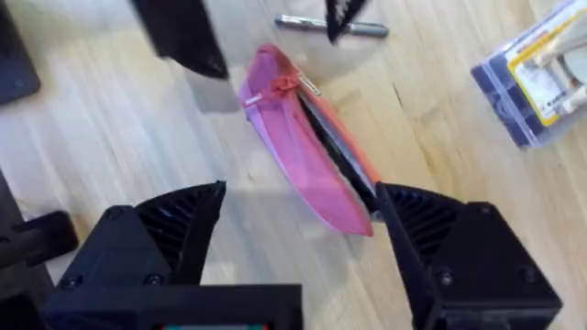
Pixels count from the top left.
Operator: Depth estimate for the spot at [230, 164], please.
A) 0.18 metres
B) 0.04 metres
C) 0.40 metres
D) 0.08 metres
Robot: C) 0.40 metres
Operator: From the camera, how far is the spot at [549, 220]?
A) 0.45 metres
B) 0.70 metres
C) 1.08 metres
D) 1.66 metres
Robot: A) 0.45 metres
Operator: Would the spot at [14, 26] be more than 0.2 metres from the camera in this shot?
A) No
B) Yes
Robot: B) Yes
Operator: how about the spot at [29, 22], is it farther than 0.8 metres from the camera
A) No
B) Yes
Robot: A) No
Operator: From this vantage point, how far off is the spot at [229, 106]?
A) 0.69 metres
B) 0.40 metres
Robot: B) 0.40 metres
